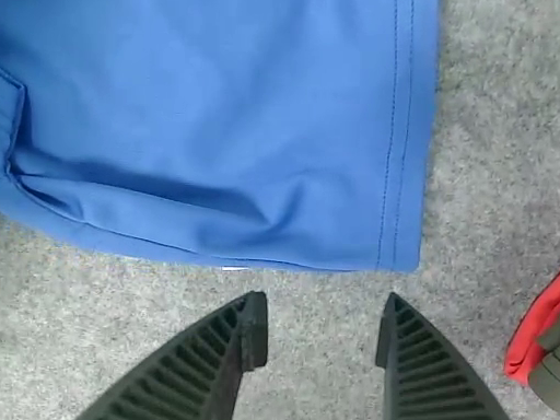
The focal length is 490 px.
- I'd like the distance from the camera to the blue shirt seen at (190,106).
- Roughly 235 millimetres from the viewpoint.
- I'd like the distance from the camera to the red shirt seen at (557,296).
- Roughly 247 millimetres from the viewpoint.
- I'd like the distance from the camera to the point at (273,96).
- Roughly 236 millimetres from the viewpoint.
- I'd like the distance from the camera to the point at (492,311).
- Roughly 256 millimetres from the viewpoint.
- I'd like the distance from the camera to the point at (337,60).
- Roughly 233 millimetres from the viewpoint.
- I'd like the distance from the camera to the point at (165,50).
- Roughly 231 millimetres from the viewpoint.
